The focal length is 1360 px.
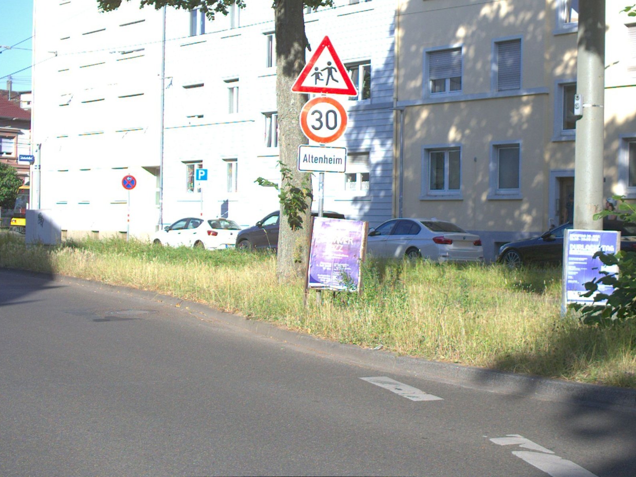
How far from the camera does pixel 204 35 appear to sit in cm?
5352

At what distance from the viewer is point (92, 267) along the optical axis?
26411 millimetres

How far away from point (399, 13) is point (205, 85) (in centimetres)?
1216

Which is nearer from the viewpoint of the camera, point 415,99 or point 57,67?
point 415,99

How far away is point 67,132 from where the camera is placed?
62.6 metres

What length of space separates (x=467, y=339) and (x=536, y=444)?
4.26 metres

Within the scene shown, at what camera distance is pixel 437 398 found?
10578 millimetres

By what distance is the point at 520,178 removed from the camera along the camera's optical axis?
129 ft

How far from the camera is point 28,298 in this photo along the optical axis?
70.9 ft

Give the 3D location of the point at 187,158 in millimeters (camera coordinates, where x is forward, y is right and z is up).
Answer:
(53558, -5138, 3123)

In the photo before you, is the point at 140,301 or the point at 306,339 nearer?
the point at 306,339

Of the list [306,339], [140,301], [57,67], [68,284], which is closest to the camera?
[306,339]

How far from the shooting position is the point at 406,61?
139 ft

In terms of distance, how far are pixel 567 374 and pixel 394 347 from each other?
2518 mm

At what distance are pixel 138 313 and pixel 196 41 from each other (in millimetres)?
35744

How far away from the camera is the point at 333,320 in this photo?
14820mm

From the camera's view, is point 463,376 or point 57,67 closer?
point 463,376

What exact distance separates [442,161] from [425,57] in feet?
10.6

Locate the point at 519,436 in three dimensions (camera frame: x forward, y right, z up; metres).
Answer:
(8.78, 1.30, -1.26)

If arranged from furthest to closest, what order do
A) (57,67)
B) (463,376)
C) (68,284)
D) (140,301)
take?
(57,67), (68,284), (140,301), (463,376)

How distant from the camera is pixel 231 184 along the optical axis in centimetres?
5092

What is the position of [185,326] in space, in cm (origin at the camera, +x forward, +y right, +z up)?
(1676, -164, -108)

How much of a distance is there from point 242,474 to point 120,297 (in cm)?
1436
